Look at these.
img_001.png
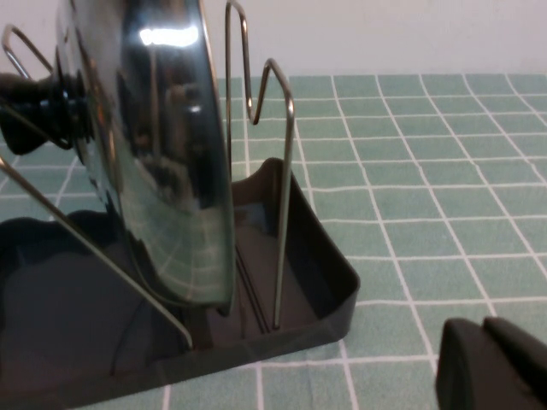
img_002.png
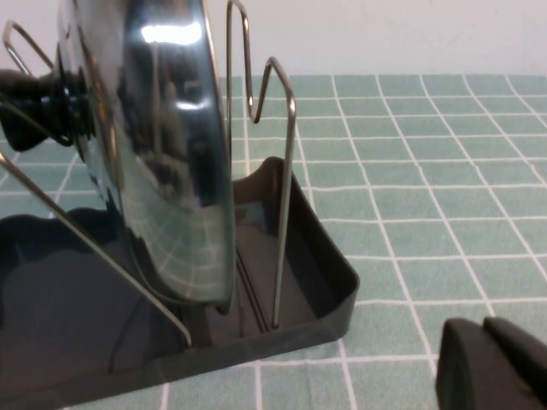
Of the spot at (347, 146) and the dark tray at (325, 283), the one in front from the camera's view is the dark tray at (325, 283).
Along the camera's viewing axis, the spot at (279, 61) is 58.2 cm out.
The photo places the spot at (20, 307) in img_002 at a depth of 33.4 cm.
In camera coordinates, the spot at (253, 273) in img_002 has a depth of 36.4 cm.
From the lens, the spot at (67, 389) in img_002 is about 27.9 cm away.
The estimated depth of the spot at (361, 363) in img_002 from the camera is 31.5 cm.
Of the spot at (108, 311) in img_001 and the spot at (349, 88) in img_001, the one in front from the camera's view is the spot at (108, 311) in img_001.
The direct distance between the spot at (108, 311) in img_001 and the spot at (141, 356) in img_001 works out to 4.4 cm.
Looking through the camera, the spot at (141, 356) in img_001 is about 31.1 cm away.
